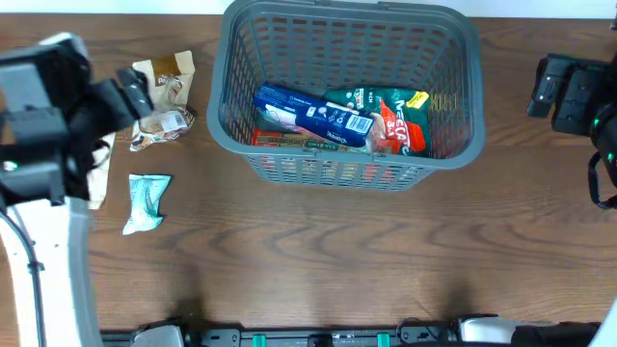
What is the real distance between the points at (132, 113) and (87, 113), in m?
0.069
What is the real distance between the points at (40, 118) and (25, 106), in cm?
1.6
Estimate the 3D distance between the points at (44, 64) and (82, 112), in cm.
8.0
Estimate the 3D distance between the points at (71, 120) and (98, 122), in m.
0.045
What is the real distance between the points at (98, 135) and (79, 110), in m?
0.035
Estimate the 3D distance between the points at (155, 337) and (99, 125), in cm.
30.9
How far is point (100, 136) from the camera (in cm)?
52.6
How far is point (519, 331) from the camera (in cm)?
47.3
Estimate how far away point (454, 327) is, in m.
0.712
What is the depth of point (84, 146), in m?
0.442
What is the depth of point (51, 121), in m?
0.434
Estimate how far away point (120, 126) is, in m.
0.571
